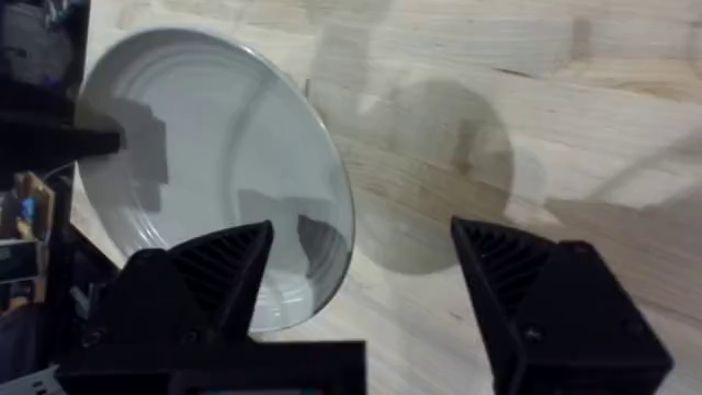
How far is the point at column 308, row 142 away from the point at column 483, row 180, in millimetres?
About 194 millimetres.
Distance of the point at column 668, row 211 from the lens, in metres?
About 0.266 metres.
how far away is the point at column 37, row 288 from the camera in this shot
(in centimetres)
About 130.3 centimetres.
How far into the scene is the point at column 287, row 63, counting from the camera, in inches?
About 18.2 inches.
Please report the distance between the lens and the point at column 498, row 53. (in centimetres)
About 32.5 centimetres.
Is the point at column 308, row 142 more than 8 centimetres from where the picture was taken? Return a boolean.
True
